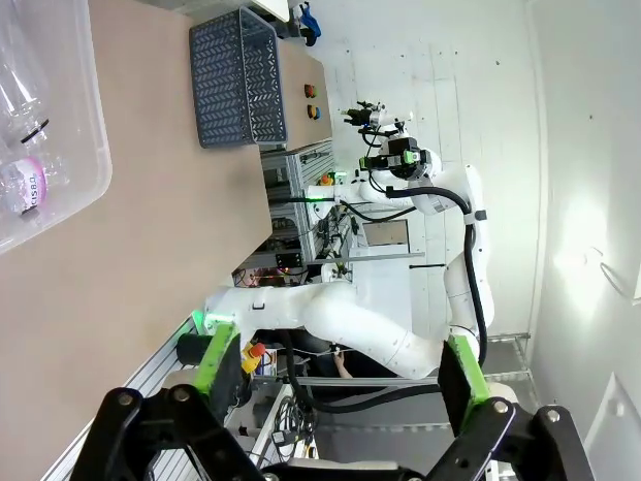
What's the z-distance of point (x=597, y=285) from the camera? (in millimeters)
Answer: approx. 2096 millimeters
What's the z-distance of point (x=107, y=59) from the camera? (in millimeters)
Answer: approx. 478 millimeters
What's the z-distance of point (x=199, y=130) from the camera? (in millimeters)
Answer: approx. 734 millimeters
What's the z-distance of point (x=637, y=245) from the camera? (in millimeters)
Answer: approx. 1611 millimeters
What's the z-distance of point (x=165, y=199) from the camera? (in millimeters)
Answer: approx. 635 millimeters
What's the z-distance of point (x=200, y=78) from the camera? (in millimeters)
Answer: approx. 699 millimeters
